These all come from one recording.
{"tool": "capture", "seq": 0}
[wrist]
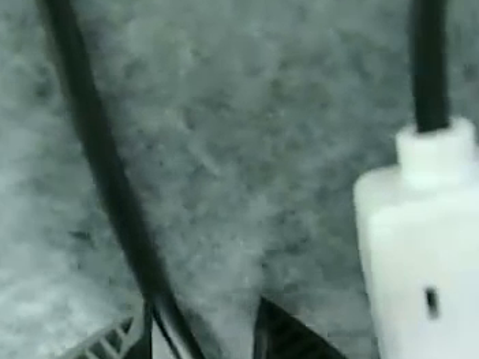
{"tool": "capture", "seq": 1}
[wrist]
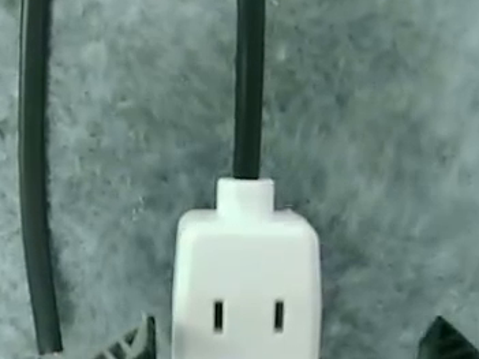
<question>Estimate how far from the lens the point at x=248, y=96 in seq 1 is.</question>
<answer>13.1 cm</answer>
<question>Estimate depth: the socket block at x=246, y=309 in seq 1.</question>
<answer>11.9 cm</answer>
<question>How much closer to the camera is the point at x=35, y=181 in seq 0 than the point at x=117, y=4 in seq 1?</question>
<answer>2.2 cm</answer>
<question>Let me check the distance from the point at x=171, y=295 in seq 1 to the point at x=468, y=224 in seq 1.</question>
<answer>7.0 cm</answer>
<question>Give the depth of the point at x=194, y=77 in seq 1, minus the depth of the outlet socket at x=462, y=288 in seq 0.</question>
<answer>3.5 cm</answer>
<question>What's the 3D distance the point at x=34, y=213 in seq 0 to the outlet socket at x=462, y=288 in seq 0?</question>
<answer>7.6 cm</answer>
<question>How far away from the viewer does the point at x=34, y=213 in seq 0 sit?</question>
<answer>11.3 cm</answer>
